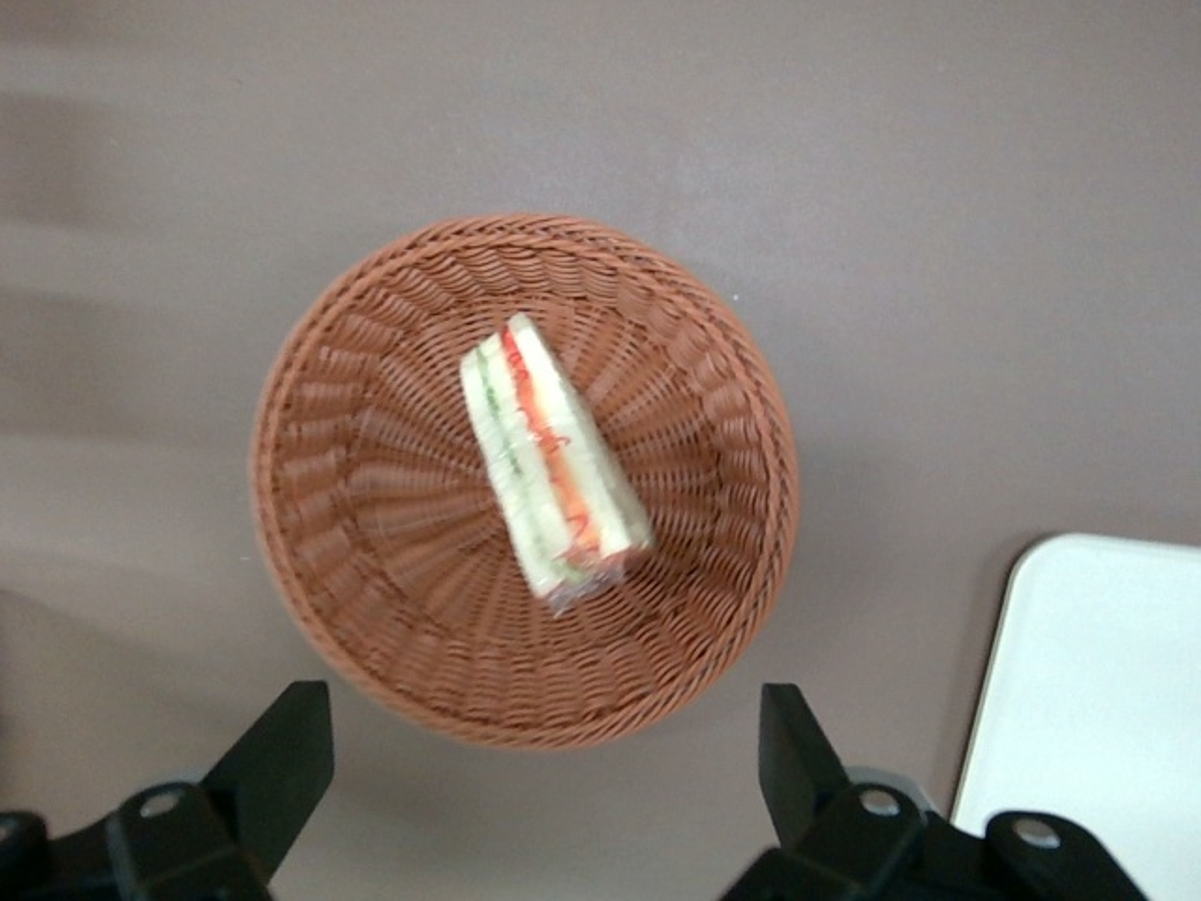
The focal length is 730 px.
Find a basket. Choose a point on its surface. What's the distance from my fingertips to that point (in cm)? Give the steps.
Where the fingertips would meet: pixel (551, 693), depth ~ 16.3 cm
Basket: pixel (381, 526), depth ~ 43.7 cm
Ahead = object depth - fingertip depth = 43.7 - 16.3 = 27.4 cm
Right of the fingertips ~ -12.2 cm
Down from the fingertips ~ -1.3 cm
Total distance = sqrt(ahead**2 + right**2 + down**2) = sqrt(27.4**2 + (-12.2)**2 + (-1.3)**2) = 30.0 cm
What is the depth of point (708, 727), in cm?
46.6
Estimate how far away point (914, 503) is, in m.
0.432
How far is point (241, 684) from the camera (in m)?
0.477
